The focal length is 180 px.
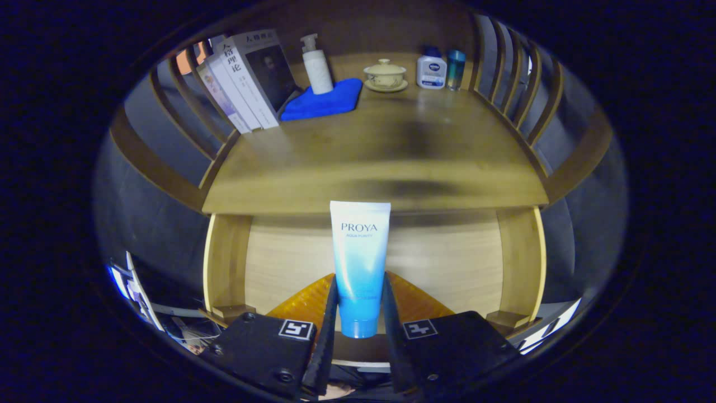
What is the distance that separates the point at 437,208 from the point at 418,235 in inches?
4.37

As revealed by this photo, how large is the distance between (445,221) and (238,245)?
0.368 metres

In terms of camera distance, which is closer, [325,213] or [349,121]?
[325,213]

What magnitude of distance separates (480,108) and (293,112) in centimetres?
36.3

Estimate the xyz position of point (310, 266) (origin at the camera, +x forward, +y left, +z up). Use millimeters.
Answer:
(261, 84, -112)

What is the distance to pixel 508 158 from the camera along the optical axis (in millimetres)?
186

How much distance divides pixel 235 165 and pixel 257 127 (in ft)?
0.335

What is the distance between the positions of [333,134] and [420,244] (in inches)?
8.98

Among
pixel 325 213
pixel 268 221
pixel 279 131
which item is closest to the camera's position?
pixel 325 213

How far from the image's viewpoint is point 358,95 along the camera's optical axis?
29.3 cm

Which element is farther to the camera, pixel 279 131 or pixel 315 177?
pixel 279 131

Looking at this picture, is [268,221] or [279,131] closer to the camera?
[279,131]

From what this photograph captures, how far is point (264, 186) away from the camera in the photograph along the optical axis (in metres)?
0.207

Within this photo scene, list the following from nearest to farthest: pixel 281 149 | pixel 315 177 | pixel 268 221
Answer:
pixel 315 177
pixel 281 149
pixel 268 221

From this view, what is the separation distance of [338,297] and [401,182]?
0.139 metres

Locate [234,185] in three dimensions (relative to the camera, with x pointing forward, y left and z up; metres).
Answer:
(0.217, 0.191, 0.032)

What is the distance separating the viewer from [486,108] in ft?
0.817

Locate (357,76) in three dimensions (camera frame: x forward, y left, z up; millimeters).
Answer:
(299, 12, 326)

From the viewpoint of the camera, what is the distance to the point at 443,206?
168 millimetres

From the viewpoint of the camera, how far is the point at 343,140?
0.228 meters

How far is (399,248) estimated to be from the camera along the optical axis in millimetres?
261

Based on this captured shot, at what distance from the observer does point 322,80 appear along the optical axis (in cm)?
27.2

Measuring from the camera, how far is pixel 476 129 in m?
0.219
